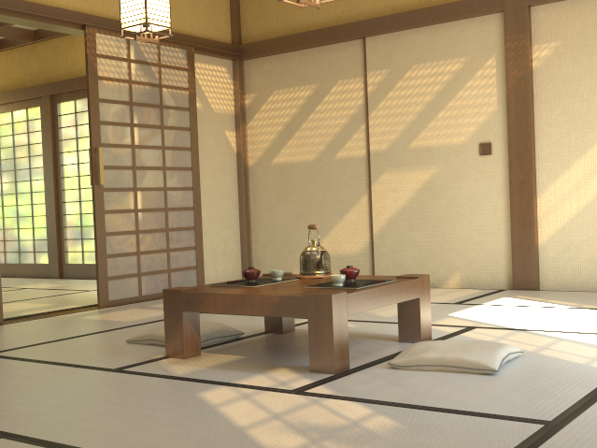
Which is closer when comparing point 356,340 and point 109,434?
point 109,434

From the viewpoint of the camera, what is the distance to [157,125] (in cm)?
715

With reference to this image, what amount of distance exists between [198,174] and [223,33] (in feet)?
5.01

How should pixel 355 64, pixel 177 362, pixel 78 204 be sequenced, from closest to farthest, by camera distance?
pixel 177 362 < pixel 355 64 < pixel 78 204

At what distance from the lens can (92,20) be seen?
21.6ft

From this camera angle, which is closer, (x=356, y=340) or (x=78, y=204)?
(x=356, y=340)

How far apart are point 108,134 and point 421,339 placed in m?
3.45

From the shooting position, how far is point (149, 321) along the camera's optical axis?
18.4 feet

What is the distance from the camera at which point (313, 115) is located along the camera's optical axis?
787 centimetres

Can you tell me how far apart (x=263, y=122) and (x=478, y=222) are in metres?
2.39

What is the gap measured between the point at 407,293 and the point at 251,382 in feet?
3.56

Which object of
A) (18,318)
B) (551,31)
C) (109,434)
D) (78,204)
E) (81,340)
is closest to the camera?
(109,434)

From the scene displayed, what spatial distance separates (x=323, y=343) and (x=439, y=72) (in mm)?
4071

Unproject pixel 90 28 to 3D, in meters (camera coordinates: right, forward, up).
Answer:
(-1.66, 6.52, 1.56)

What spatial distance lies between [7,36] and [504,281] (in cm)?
634

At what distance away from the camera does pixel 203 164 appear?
25.7ft

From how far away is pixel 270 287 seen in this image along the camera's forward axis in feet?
13.6

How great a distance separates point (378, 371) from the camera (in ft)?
12.0

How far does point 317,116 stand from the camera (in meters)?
7.85

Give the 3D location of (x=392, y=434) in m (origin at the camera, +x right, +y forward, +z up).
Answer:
(0.30, 2.67, -0.67)

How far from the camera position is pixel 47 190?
9.91m

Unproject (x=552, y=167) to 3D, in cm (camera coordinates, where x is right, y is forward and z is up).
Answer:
(197, 666, 44)
